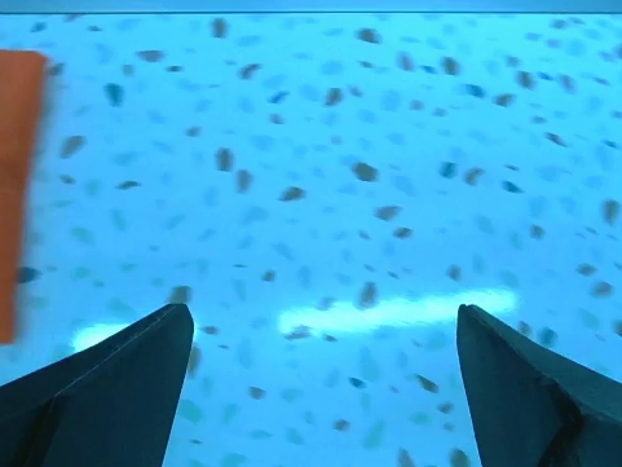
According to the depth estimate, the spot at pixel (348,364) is 38 cm from the camera.
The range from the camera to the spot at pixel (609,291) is 40 cm.
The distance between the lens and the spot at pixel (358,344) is 38 cm.
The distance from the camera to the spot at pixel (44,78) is 41 cm.
